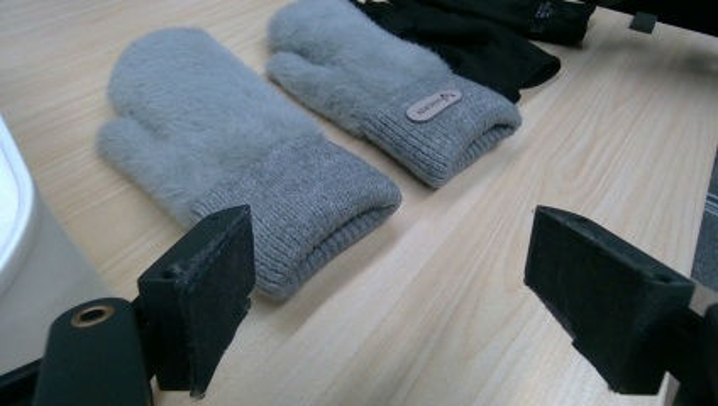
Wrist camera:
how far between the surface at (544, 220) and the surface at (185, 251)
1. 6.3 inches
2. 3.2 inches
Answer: 2
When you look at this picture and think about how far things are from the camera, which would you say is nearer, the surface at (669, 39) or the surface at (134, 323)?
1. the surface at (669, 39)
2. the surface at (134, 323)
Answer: 2
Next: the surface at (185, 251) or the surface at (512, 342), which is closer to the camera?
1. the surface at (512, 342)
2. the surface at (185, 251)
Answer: 2
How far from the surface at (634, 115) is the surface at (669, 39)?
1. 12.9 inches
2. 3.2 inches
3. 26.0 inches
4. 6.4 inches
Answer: 4
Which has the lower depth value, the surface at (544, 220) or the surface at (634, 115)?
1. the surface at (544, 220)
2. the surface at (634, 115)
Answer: 1
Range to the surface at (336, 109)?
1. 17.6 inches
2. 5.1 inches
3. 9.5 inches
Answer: 3
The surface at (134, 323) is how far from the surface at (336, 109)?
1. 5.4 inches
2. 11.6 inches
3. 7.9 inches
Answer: 3
